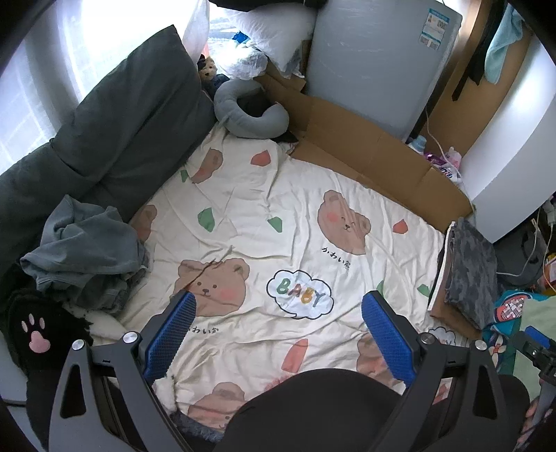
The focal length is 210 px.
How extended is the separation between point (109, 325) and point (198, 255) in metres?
0.33

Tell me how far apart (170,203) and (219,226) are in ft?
0.64

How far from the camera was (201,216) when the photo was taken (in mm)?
623

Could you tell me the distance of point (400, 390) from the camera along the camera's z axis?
0.41 metres

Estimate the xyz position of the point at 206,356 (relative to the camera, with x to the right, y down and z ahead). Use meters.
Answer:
(-0.179, 0.306, 0.451)

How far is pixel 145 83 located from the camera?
0.41 m

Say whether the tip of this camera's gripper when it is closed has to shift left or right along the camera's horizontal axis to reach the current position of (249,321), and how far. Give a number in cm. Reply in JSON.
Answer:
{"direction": "left", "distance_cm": 7.3}

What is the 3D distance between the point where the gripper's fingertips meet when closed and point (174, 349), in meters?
0.07

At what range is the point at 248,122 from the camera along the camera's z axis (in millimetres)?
652

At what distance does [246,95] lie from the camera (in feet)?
2.19

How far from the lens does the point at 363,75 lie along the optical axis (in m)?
0.52

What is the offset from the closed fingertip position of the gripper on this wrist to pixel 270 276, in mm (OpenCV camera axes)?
(-21, 79, 436)

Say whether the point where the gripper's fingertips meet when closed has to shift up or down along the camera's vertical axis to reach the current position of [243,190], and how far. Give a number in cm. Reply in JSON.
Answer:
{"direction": "up", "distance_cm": 17.7}

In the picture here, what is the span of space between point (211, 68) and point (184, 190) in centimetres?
48.2

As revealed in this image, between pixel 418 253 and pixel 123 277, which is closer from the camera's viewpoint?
pixel 123 277

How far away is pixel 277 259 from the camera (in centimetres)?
59.1

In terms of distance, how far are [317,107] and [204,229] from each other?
60.8 cm

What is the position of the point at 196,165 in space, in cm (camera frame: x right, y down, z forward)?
(-29.0, -24.2, 68.9)

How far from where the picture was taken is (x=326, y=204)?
686 millimetres

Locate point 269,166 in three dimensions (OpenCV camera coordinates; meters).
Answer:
(-0.028, -0.230, 0.704)

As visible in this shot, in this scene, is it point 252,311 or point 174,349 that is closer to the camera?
point 174,349

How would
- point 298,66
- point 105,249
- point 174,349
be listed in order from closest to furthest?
point 174,349, point 105,249, point 298,66

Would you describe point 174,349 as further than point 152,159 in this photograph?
No

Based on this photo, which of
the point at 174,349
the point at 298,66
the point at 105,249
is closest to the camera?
the point at 174,349

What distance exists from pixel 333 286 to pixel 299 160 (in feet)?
1.56

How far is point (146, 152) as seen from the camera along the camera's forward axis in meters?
0.53

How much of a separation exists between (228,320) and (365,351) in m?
0.38
